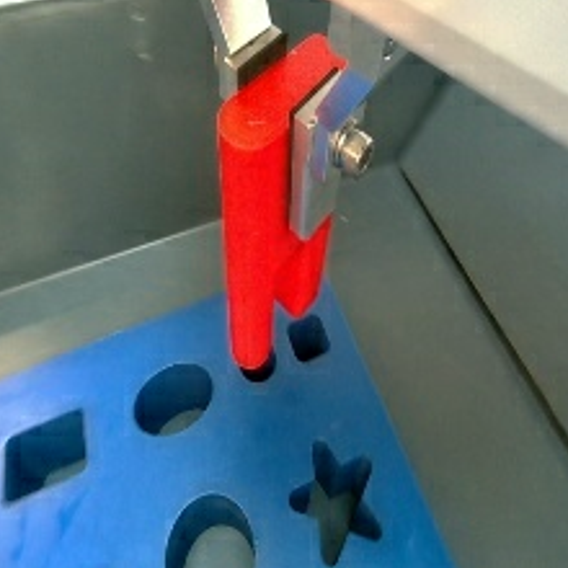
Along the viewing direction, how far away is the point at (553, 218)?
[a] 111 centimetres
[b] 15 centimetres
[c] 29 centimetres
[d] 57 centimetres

[c] 29 centimetres

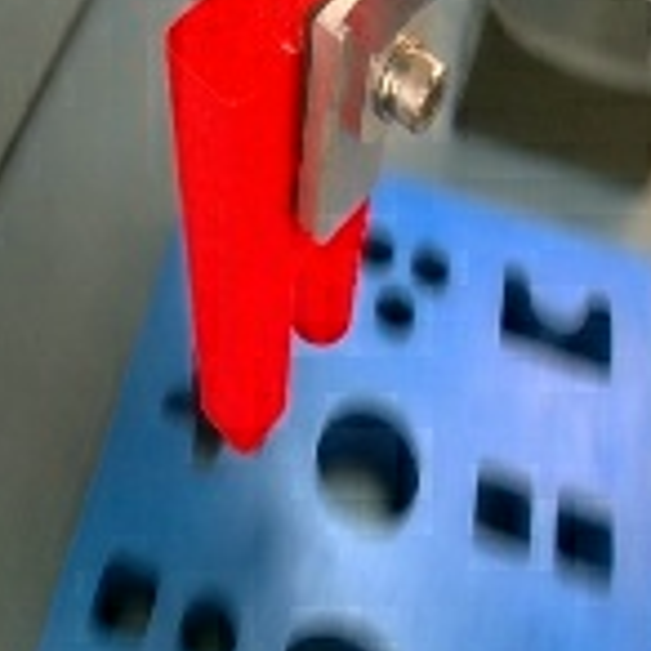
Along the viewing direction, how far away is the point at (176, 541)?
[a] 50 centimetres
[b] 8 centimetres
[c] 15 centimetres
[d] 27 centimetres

[d] 27 centimetres

